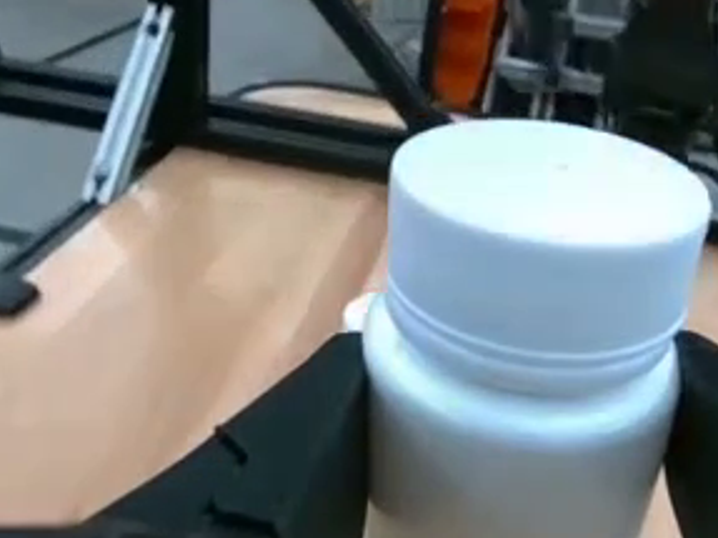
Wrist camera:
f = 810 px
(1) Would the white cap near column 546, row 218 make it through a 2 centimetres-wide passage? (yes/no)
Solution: no
